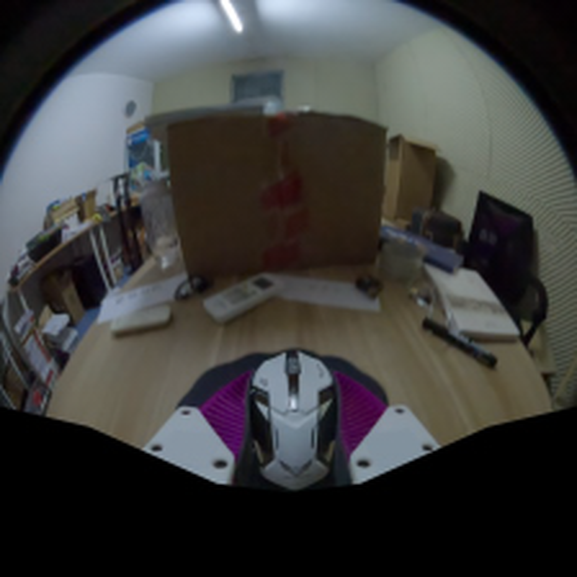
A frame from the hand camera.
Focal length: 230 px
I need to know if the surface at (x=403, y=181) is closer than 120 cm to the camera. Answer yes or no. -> No
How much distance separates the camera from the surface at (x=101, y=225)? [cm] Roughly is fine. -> 155 cm
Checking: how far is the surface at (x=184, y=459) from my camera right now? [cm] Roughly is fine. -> 7 cm
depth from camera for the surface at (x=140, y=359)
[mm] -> 247 mm
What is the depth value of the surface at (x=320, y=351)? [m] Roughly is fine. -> 0.27 m
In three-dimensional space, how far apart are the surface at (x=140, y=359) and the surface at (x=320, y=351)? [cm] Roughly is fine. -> 24 cm
